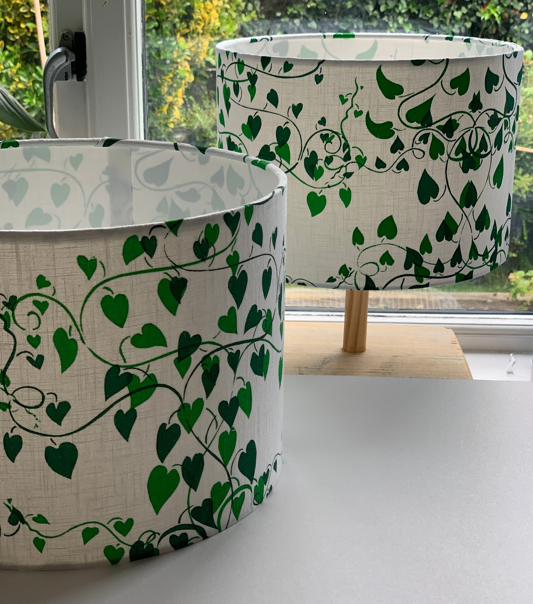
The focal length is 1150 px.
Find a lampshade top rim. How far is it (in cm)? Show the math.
Pixel: (356, 34)
Endpoints: (216, 46), (523, 49)
Apparent size = √((523 − 216)² + (49 − 46)²) = 307 px
Actual size ≈ 30.8 cm
Distance = focal length × actual size ÷ apparent size = 1150 × 30.8 ÷ 307 = 115.4 cm
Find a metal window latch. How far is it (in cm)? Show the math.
Pixel: (63, 70)
Endpoints: (49, 136), (76, 32)
Apparent size = √((76 − 49)² + (136 − 32)²) = 107 px
Actual size ≈ 11.9 cm
Distance = focal length × actual size ÷ apparent size = 1150 × 11.9 ÷ 107 = 127.9 cm
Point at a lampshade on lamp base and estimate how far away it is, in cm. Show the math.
Pixel: (379, 154)
Endpoints: (222, 43), (507, 241)
Apparent size = √((507 − 222)² + (241 − 43)²) = 347 px
Actual size ≈ 30.0 cm
Distance = focal length × actual size ÷ apparent size = 1150 × 30.0 ÷ 347 = 99.4 cm
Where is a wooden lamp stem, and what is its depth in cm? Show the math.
Pixel: (355, 321)
Endpoints: (354, 351), (356, 290)
Apparent size = √((356 − 354)² + (351 − 290)²) = 61 px
Actual size ≈ 6.5 cm
Distance = focal length × actual size ÷ apparent size = 1150 × 6.5 ÷ 61 = 122.5 cm
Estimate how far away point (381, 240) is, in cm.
99.6
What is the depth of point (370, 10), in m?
1.325
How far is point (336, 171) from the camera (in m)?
0.988
